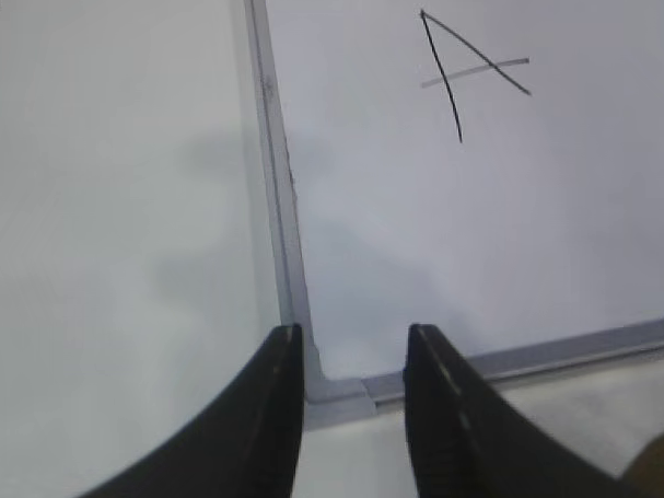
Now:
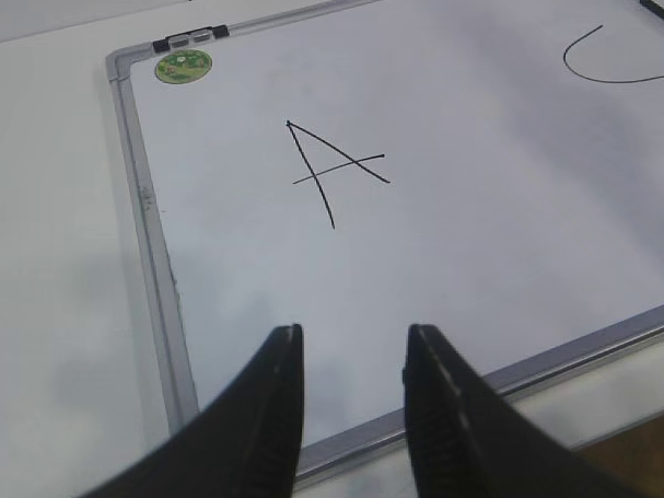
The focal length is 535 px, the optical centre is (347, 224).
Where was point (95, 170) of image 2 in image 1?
[221, 53]
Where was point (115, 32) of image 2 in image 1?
out of view
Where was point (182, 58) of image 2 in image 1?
out of view
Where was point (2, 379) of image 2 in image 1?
[134, 253]
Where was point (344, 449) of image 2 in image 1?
hidden
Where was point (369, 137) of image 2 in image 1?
[513, 36]
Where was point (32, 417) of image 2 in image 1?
[158, 292]
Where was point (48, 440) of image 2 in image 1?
[172, 315]
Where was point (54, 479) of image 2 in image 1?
[175, 351]
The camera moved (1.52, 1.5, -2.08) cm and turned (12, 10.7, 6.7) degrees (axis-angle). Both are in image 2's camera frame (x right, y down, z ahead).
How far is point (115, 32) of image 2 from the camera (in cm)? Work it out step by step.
Match in image 1: out of view, so can't triangulate
Depth ≈ 59.1 cm
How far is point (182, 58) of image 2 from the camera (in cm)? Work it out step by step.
Match in image 1: out of view, so can't triangulate
Depth ≈ 55.5 cm
